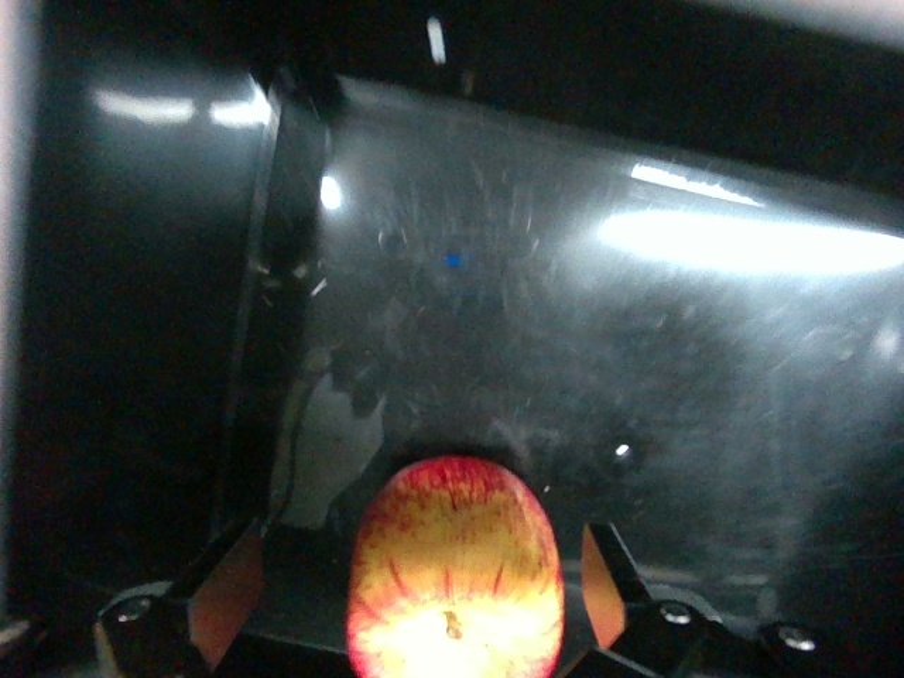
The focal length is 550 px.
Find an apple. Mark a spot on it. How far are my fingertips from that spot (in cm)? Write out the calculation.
Where the fingertips would meet: pixel (422, 552), depth ~ 16.4 cm
Apple: pixel (456, 592), depth ~ 14.5 cm
Ahead = object depth - fingertip depth = 14.5 - 16.4 = -1.9 cm
Right of the fingertips ~ 1.0 cm
Down from the fingertips ~ 0.3 cm
Total distance = sqrt(ahead**2 + right**2 + down**2) = sqrt((-1.9)**2 + 1.0**2 + 0.3**2) = 2.2 cm
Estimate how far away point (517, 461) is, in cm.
20.4
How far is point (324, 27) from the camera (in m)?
0.145
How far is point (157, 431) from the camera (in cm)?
15.8
